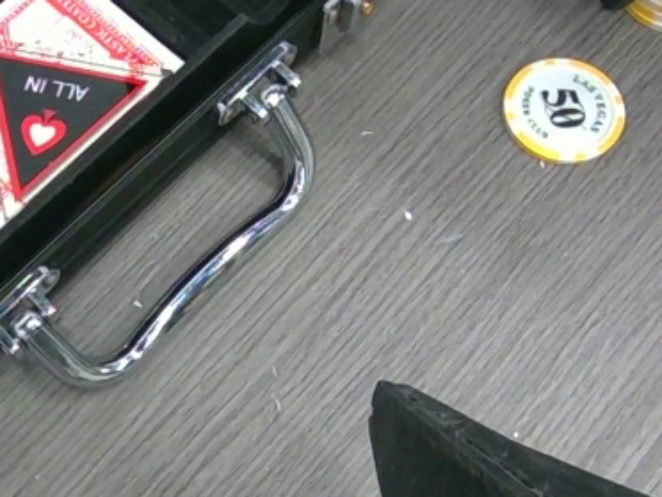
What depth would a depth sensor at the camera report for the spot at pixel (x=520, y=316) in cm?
around 26.2 cm
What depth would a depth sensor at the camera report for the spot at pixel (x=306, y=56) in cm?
around 27.4 cm
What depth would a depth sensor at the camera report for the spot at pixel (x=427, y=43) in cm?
around 29.6 cm
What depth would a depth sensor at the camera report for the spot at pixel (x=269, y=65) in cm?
around 24.4 cm
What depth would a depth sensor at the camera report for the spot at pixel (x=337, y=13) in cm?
around 26.3 cm
